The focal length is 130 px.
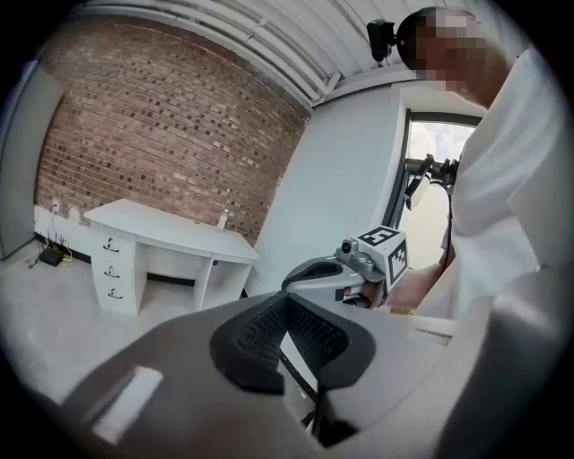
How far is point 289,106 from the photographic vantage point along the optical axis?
129.9cm

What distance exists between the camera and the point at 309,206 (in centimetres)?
116.2

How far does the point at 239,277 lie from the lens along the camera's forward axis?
3.599ft

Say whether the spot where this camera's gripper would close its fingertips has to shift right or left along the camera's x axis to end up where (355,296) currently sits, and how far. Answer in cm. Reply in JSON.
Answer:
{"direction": "right", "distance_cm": 8.2}

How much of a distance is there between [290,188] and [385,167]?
918 millimetres

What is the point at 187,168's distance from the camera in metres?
1.000

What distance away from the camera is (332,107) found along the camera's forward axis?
1255mm

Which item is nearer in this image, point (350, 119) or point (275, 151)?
point (350, 119)

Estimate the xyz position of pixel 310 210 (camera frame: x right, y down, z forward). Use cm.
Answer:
(19.9, -15.4, 114.8)

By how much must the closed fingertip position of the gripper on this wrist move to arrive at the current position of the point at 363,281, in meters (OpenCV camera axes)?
(0.083, 0.011, 0.033)

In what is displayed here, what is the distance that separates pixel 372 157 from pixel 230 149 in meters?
1.247

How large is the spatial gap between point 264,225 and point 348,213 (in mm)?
1001

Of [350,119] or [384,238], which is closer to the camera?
[384,238]

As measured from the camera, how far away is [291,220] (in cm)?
129.4

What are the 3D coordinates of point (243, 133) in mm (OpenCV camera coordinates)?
(-442, -954, 1161)

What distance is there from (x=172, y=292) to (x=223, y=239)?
0.813 meters

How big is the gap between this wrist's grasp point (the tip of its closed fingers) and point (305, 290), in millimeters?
42

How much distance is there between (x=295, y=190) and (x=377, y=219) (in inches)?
32.21

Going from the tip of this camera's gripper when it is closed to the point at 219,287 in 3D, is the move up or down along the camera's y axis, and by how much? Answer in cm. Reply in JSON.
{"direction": "down", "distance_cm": 58.5}

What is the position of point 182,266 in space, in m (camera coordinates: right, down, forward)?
(-1.060, 0.391, 1.139)

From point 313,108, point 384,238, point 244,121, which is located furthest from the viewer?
point 313,108

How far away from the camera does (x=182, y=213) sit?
1090 millimetres

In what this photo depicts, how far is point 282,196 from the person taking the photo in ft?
4.845

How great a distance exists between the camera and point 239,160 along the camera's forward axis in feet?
4.050

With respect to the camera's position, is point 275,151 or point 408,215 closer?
point 408,215

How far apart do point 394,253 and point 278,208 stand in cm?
138.7

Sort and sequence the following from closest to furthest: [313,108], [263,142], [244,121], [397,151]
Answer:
[397,151], [244,121], [263,142], [313,108]
